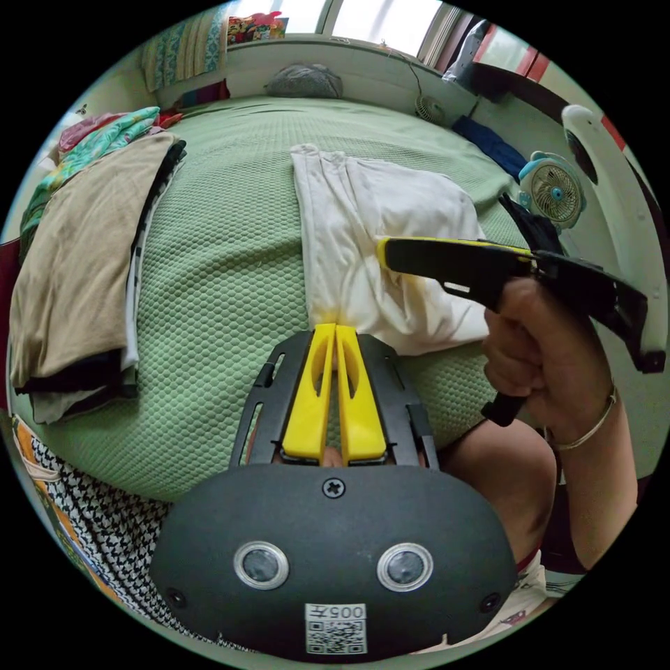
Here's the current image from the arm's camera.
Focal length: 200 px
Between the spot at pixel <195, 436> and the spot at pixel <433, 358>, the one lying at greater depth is the spot at pixel <433, 358>.
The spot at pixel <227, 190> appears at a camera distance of fourteen centimetres.
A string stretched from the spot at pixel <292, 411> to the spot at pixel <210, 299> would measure eleven centimetres.
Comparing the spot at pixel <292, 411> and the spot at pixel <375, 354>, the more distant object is the spot at pixel <375, 354>.
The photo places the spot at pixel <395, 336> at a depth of fourteen centimetres.
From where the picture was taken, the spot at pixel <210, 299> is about twelve centimetres away.
